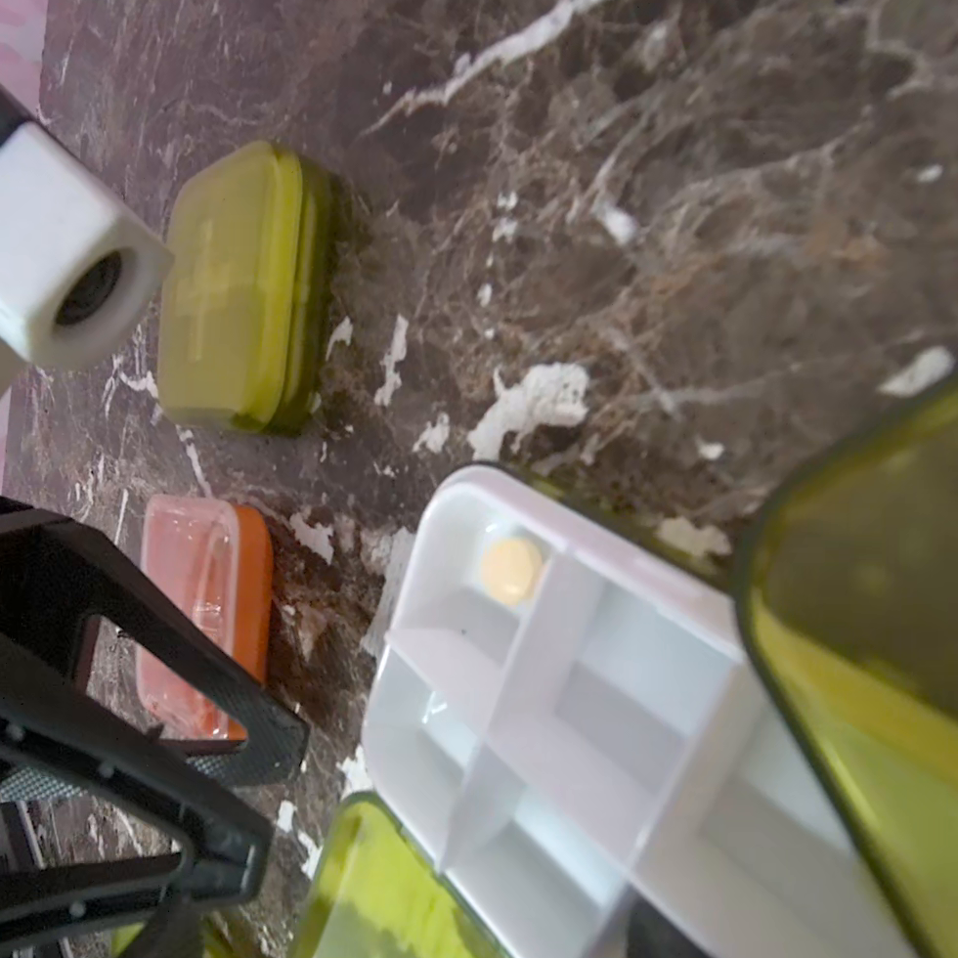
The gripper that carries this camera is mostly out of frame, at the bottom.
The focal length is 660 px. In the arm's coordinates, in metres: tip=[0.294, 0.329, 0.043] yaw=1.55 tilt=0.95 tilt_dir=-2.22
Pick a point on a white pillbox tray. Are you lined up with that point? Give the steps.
White pillbox tray: pixel (510, 707)
Spot straight below the gripper: (503, 893)
Error right in the picture: about 0.000 m
Error up in the picture: about 0.028 m
Picture right, in the arm's axes = (cos(yaw), sin(yaw)) = (cos(1.55), sin(1.55)) = (0.021, 1.000)
Picture up, in the arm's axes = (-sin(yaw), cos(yaw)) = (-1.000, 0.021)
Move = error right * picture right + error up * picture up = 0.000 * (0.021, 1.000) + 0.028 * (-1.000, 0.021) = (-0.028, 0.001) m
Target = tip + move = (0.294, 0.329) + (-0.028, 0.001) = (0.266, 0.330) m
Length of the move = sqrt((-0.028)^2 + 0.001^2) = 0.028 m
Lined up (within 0.02 m)? 0.028 >= 0.02, so no
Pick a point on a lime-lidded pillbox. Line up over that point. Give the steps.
Lime-lidded pillbox: pixel (250, 222)
Spot straight below the gripper: (503, 893)
Error right in the picture: about -0.081 m
Error up in the picture: about 0.134 m
Picture right, in the arm's axes = (cos(yaw), sin(yaw)) = (cos(1.55), sin(1.55)) = (0.021, 1.000)
Picture up, in the arm's axes = (-sin(yaw), cos(yaw)) = (-1.000, 0.021)
Move = error right * picture right + error up * picture up = -0.081 * (0.021, 1.000) + 0.134 * (-1.000, 0.021) = (-0.136, -0.078) m
Target = tip + move = (0.294, 0.329) + (-0.136, -0.078) = (0.158, 0.251) m
Length of the move = sqrt((-0.136)^2 + (-0.078)^2) = 0.157 m
Lined up already (within 0.02 m)? 0.157 >= 0.02, so no
